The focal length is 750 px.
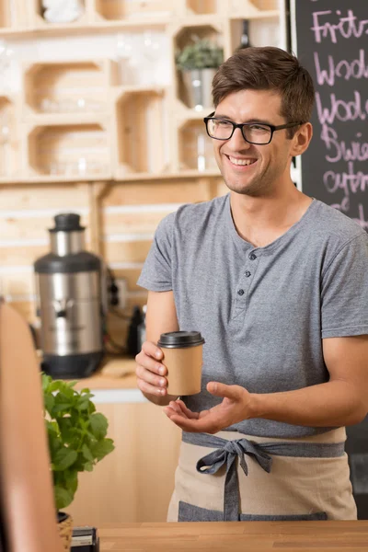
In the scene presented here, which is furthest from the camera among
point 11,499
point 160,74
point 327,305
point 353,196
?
point 160,74

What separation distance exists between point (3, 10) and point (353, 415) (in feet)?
8.32

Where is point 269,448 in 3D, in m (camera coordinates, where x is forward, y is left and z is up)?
(1.47, -0.17, -0.34)

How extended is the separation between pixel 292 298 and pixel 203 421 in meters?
0.33

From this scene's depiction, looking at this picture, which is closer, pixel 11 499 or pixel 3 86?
pixel 11 499

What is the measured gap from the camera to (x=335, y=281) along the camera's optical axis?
56.7 inches

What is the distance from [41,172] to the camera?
321 cm

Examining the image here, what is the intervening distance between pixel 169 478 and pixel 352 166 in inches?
51.3

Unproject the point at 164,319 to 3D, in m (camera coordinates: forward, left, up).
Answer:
(1.64, 0.04, -0.10)

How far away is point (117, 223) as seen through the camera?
3279 millimetres

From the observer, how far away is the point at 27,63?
10.1ft

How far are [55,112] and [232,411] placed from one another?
217 centimetres

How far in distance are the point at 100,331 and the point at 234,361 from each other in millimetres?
1516

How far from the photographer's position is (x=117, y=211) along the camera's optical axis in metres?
3.28

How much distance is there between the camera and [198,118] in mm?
3008

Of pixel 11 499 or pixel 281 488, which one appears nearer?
pixel 11 499

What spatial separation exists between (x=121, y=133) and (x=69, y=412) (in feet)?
7.40

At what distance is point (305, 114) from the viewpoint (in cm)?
153

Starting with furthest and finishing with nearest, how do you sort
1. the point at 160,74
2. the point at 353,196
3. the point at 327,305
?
the point at 160,74, the point at 353,196, the point at 327,305

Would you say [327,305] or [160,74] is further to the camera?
[160,74]

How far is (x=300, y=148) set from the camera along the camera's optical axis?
1.57 metres

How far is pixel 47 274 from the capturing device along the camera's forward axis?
2875 mm

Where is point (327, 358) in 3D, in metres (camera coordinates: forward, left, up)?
(1.46, -0.28, -0.16)
